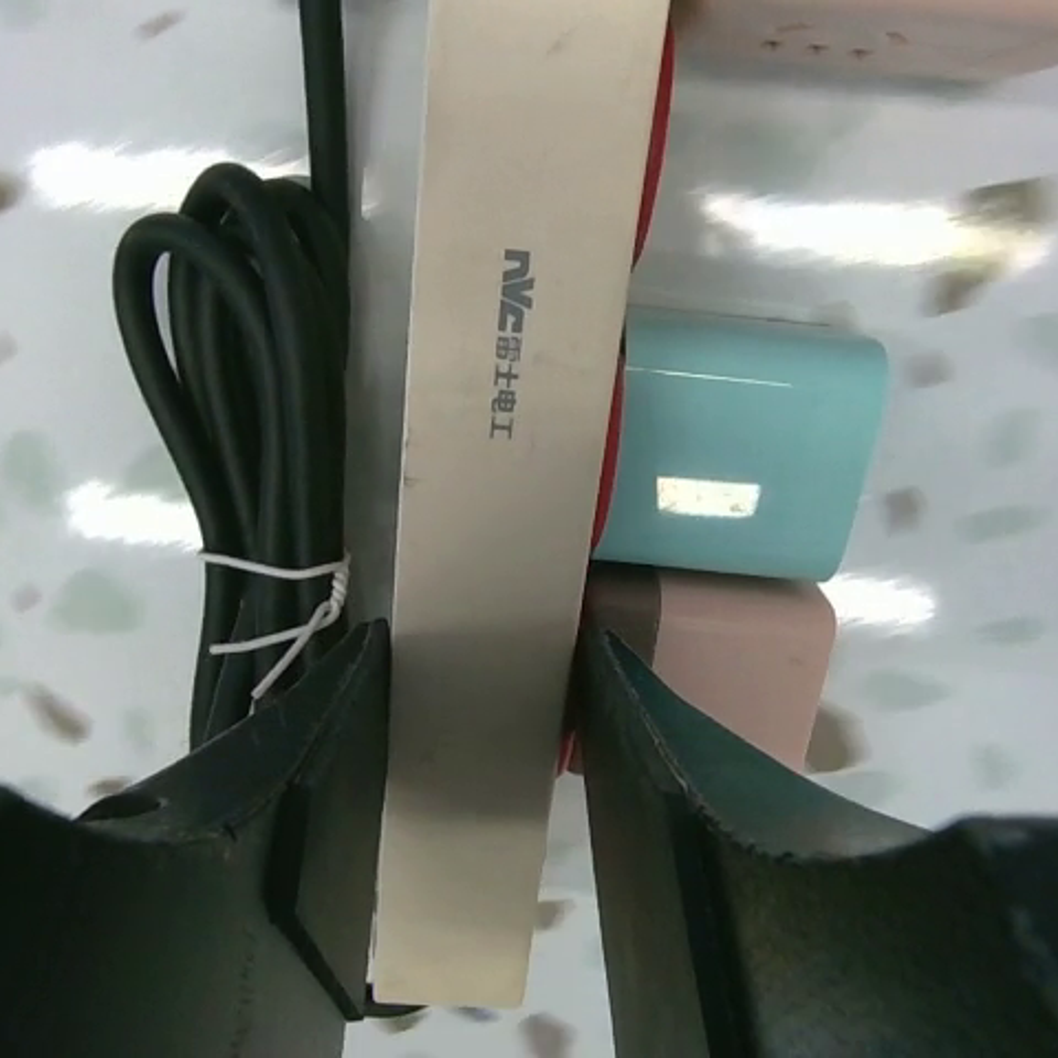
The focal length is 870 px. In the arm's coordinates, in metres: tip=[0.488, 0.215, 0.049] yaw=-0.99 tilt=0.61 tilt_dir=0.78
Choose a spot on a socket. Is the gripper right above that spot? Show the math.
Socket: at (521, 331)
Where the gripper would land: (485, 646)
Gap right in the image ≈ 0.007 m
Gap up in the image ≈ 0.053 m
Image right, in the arm's axes = (cos(yaw), sin(yaw)) = (cos(-0.99), sin(-0.99)) = (0.549, -0.836)
Image up, in the arm's axes = (-sin(yaw), cos(yaw)) = (0.836, 0.549)
Move = gap right · image right + gap up · image up = 0.007 · (0.549, -0.836) + 0.053 · (0.836, 0.549) = (0.048, 0.023) m
New position = tip + move = (0.488, 0.215) + (0.048, 0.023) = (0.536, 0.238) m
Distance to move = √(0.048² + 0.023²) = 0.053 m
Lined up (within 0.02 m)? 0.053 ≥ 0.02, so no
